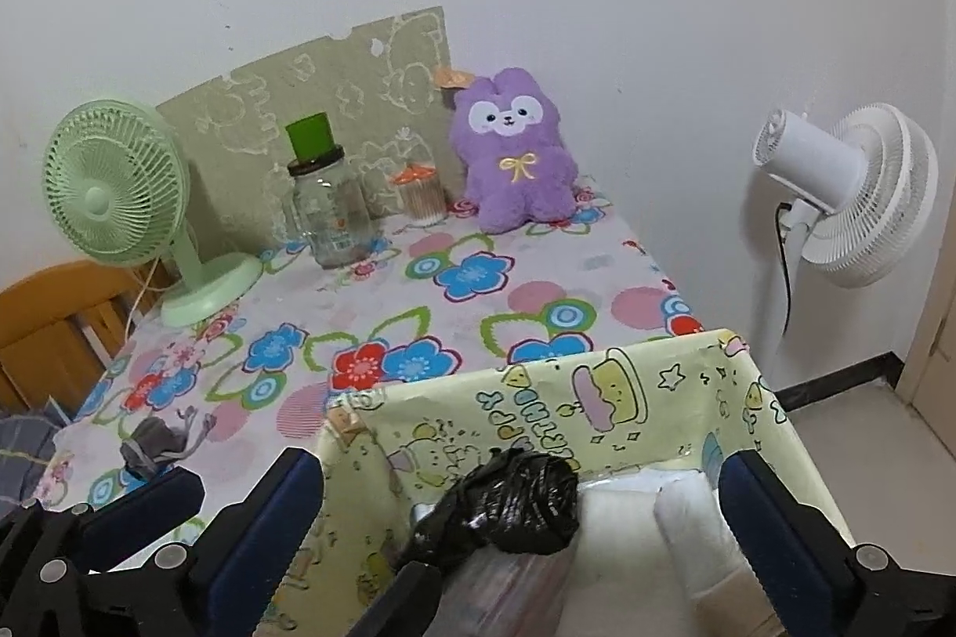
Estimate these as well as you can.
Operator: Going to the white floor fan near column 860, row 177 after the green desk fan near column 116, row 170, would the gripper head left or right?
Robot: right
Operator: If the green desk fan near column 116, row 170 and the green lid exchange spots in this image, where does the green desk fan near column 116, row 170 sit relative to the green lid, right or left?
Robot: right
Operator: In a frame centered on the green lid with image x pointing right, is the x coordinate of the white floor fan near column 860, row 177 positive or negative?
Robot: positive
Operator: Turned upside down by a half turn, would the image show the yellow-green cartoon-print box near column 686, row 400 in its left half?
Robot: yes
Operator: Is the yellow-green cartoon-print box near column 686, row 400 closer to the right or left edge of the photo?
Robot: right
